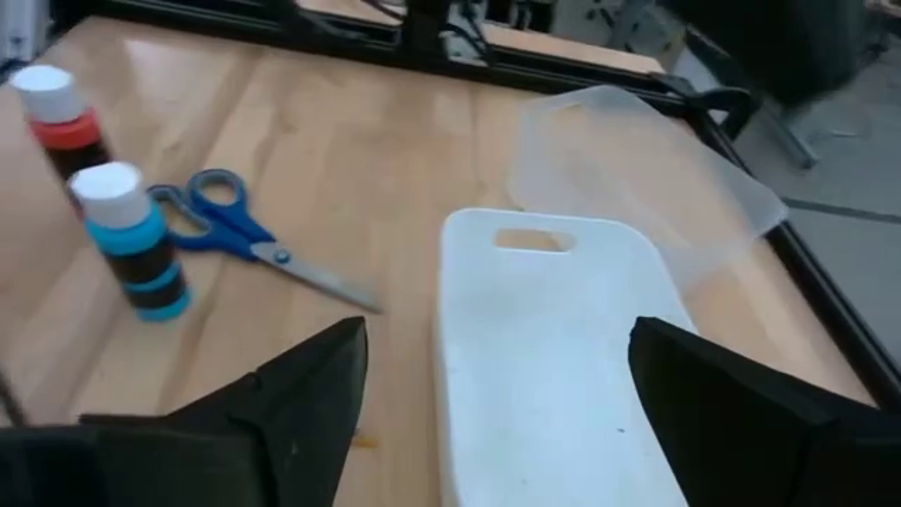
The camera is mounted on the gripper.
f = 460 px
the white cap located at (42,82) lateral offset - left: 24.1 cm
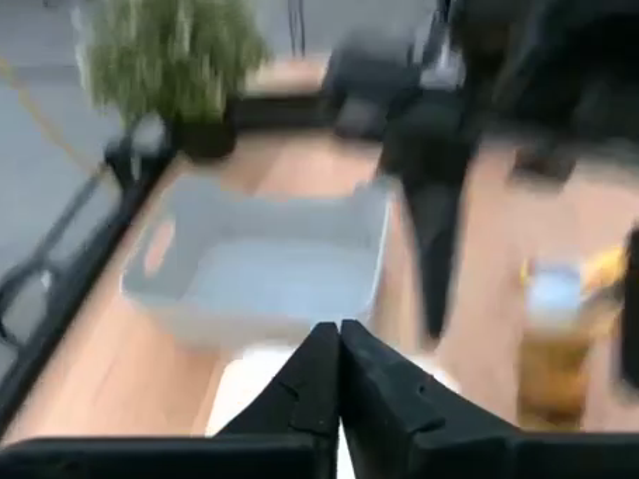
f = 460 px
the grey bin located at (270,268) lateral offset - left: 3.1 cm
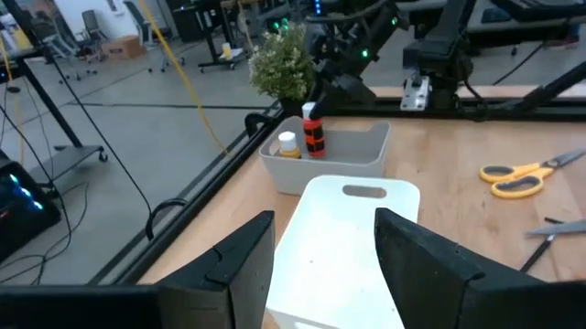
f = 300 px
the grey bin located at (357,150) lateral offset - right: 10.2 cm
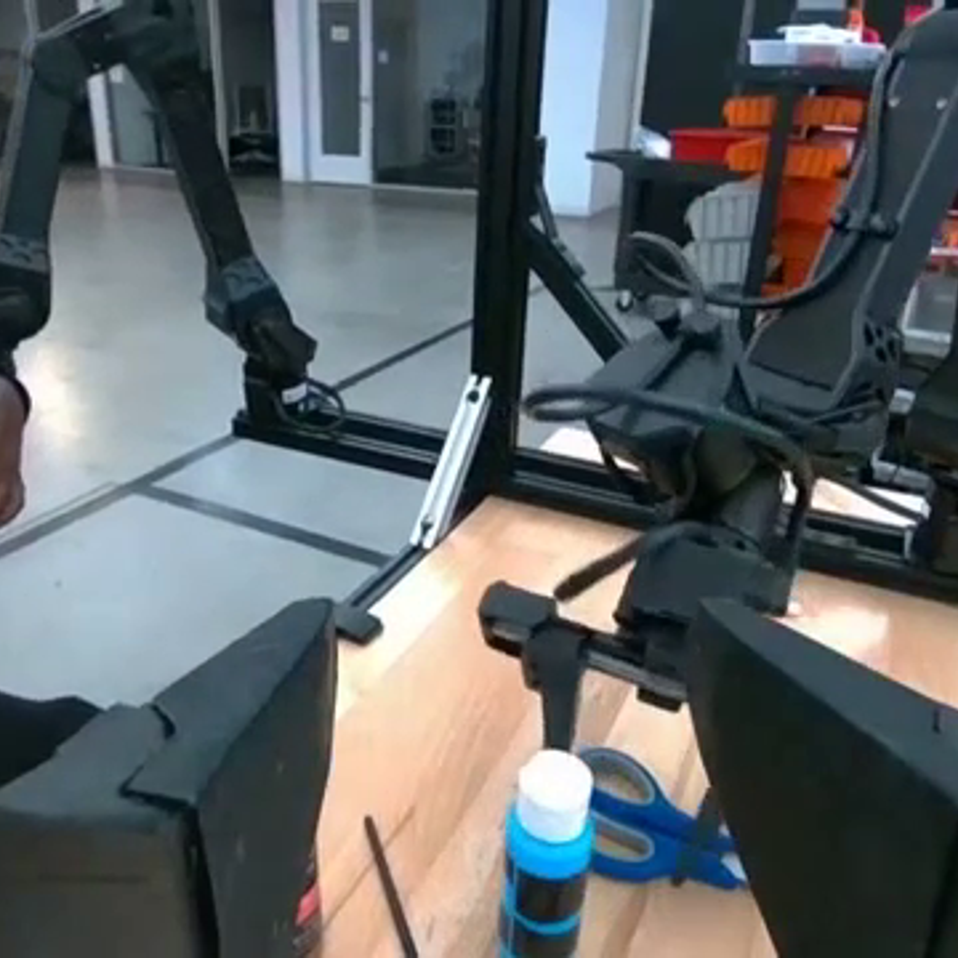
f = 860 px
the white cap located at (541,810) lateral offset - right: 3.0 cm
